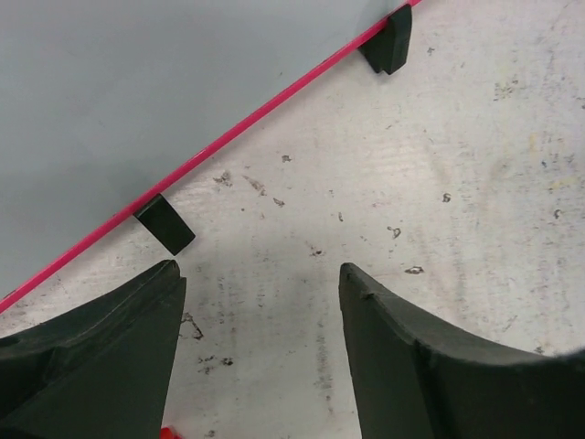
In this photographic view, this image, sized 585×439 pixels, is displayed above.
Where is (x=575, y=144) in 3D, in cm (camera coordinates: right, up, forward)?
(17.4, 4.6, 25.1)

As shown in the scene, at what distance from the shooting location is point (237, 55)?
0.638ft

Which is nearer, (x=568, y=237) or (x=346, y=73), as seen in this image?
(x=346, y=73)

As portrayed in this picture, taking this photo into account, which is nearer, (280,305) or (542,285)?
(280,305)

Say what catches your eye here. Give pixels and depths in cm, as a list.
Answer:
- white table [482,183]: 23.1 cm

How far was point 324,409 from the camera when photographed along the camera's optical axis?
0.654 feet

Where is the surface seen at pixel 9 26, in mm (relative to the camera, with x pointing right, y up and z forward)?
(-125, 85, 167)

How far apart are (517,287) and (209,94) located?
203 mm

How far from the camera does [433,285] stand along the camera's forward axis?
22.0 centimetres

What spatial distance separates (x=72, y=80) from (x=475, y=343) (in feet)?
0.613

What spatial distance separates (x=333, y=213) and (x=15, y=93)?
0.513 feet

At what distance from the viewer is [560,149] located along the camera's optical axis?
248 mm

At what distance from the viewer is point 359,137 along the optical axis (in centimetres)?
21.1

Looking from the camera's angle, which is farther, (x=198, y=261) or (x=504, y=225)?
(x=504, y=225)

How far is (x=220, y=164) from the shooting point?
0.190 meters

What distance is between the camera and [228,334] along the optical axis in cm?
18.8

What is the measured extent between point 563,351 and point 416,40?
202mm

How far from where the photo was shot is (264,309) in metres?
0.193
